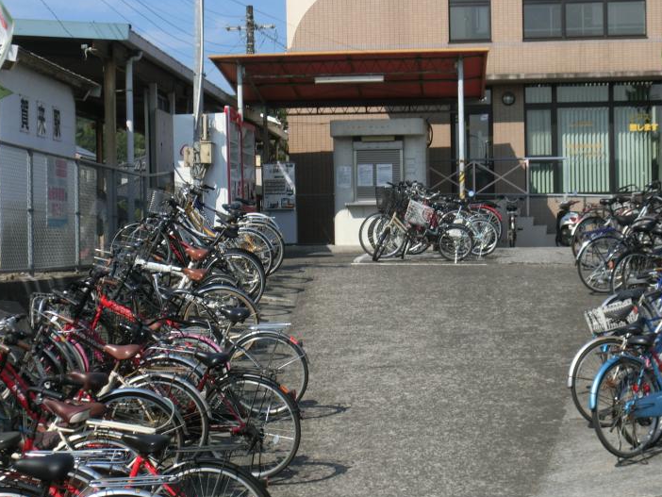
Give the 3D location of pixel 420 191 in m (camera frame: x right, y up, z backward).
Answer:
(1.41, 0.89, -16.94)

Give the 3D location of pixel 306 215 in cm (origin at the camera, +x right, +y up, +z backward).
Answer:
(-60, 80, -2598)

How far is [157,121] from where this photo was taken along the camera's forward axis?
21750 millimetres

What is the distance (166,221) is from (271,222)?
3.03 m

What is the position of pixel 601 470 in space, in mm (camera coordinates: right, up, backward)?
(1911, -1567, -7485)

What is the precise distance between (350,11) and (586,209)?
37.2 feet

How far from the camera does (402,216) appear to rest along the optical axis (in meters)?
16.7

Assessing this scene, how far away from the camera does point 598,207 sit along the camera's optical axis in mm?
16186

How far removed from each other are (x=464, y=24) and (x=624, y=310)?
17.8m

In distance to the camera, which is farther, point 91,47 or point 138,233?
point 91,47

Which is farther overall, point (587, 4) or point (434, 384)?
point (587, 4)

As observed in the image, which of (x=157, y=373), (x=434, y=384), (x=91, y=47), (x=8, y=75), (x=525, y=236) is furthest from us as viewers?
(x=525, y=236)

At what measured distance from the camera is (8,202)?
10932 mm

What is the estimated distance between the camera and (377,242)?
16.7 m

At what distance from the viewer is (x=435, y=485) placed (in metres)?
7.31

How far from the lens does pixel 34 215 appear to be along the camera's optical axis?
38.0ft

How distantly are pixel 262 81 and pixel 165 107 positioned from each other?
7.21 m

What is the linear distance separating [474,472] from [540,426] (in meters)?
1.28

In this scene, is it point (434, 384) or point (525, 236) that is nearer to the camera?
point (434, 384)

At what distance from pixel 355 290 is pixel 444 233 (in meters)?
2.99

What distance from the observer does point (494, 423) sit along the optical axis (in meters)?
8.71

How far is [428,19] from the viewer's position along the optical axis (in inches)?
997

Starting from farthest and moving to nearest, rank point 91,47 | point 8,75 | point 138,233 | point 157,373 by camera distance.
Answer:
point 91,47
point 8,75
point 138,233
point 157,373
